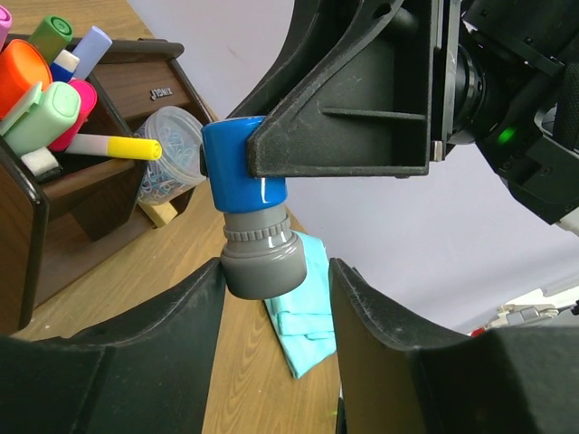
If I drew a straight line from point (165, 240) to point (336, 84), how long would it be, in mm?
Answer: ~310 millimeters.
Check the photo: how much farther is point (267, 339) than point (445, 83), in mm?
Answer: ~301 millimeters.
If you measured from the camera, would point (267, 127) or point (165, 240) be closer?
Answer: Point (267, 127).
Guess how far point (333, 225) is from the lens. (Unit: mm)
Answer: ~729 millimeters.
